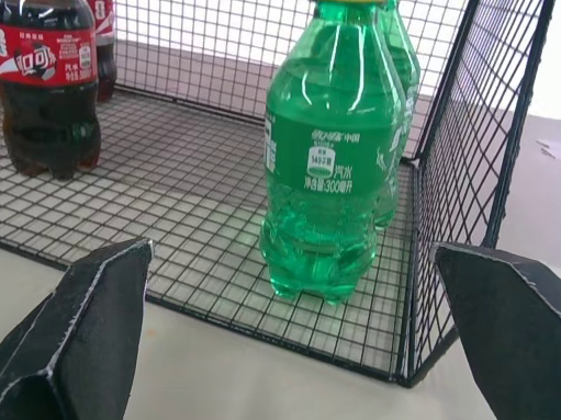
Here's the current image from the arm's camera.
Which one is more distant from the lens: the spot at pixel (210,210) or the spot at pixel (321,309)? the spot at pixel (210,210)
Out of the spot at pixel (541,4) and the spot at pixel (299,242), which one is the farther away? the spot at pixel (299,242)
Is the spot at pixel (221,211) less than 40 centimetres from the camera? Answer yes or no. yes
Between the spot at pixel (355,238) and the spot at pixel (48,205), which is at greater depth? the spot at pixel (48,205)
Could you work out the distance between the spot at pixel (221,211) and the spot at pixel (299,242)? ~9.0 centimetres
